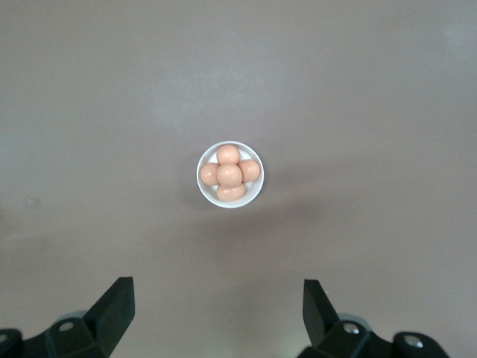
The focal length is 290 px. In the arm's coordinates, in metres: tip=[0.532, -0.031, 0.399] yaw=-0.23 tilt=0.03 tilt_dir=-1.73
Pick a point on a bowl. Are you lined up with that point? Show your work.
Bowl: at (247, 153)
Where the gripper would land: (231, 184)
Gap right in the image ≈ 0.029 m
Gap up in the image ≈ 0.053 m
Image right, in the arm's axes = (cos(yaw), sin(yaw)) = (cos(-0.23), sin(-0.23)) = (0.974, -0.228)
Image up, in the arm's axes = (-sin(yaw), cos(yaw)) = (0.228, 0.974)
Move = gap right × image right + gap up × image up = 0.029 × (0.974, -0.228) + 0.053 × (0.228, 0.974) = (0.040, 0.045) m
New position = tip + move = (0.532, -0.031) + (0.040, 0.045) = (0.572, 0.014) m
Distance to move = √(0.040² + 0.045²) = 0.060 m
Lined up (within 0.02 m)? 0.060 ≥ 0.02, so no
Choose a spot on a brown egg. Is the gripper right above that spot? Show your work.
Brown egg: at (227, 194)
Where the gripper would land: (231, 184)
Gap right in the image ≈ -0.008 m
Gap up in the image ≈ -0.018 m
Image right, in the arm's axes = (cos(yaw), sin(yaw)) = (cos(-0.23), sin(-0.23)) = (0.974, -0.228)
Image up, in the arm's axes = (-sin(yaw), cos(yaw)) = (0.228, 0.974)
Move = gap right × image right + gap up × image up = -0.008 × (0.974, -0.228) + (-0.018) × (0.228, 0.974) = (-0.012, -0.016) m
New position = tip + move = (0.532, -0.031) + (-0.012, -0.016) = (0.520, -0.047) m
Distance to move = √((-0.012)² + (-0.016)²) = 0.02000 m
Lined up (within 0.02 m)? 0.02000 ≥ 0.02, so no
